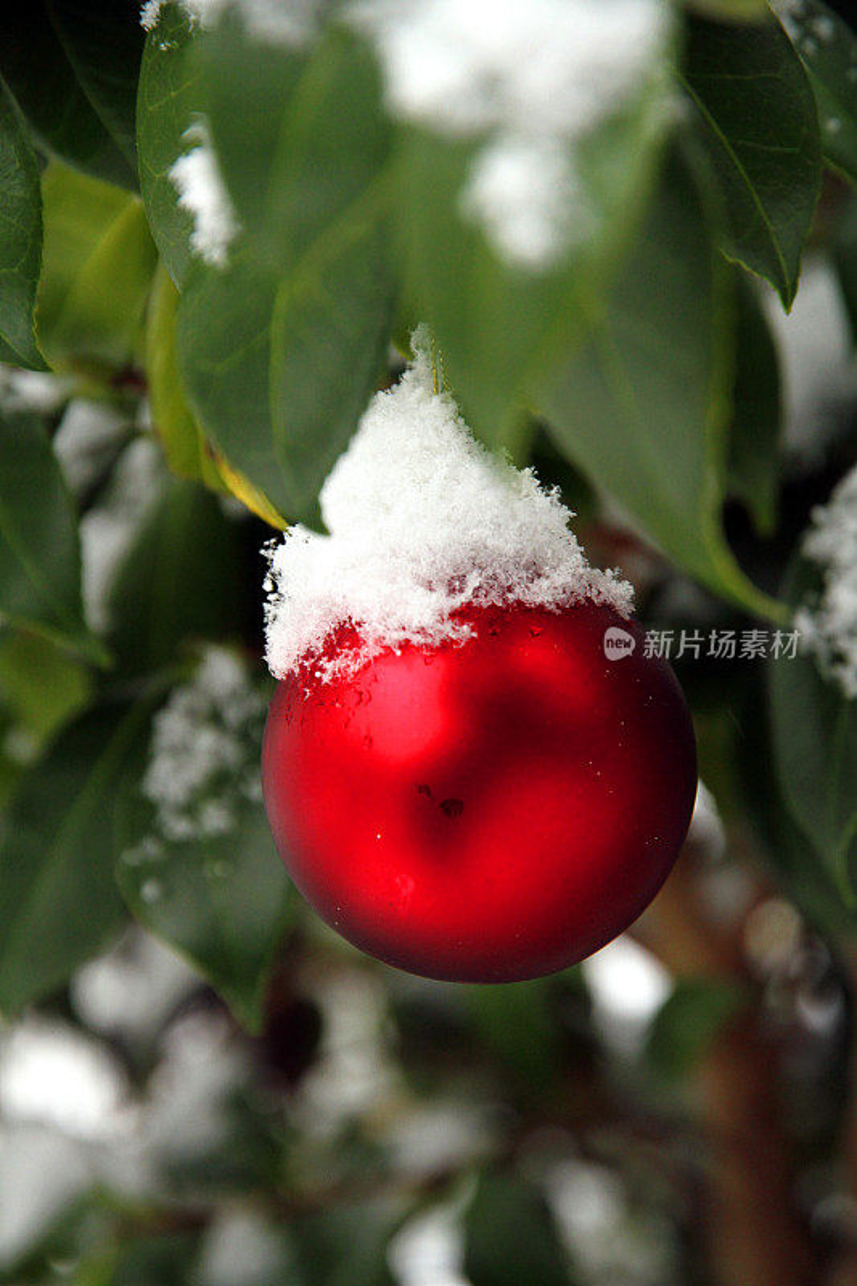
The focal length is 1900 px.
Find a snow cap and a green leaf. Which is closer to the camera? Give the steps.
Snow cap: pixel (420, 537), depth ≈ 28.6 cm
Green leaf: pixel (290, 266), depth ≈ 21.3 cm
Comparison: 21.3 < 28.6
Answer: green leaf
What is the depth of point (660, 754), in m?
0.283
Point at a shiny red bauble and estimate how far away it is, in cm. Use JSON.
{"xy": [484, 793], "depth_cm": 27.6}
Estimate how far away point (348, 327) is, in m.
0.229
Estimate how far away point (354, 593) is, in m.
0.286
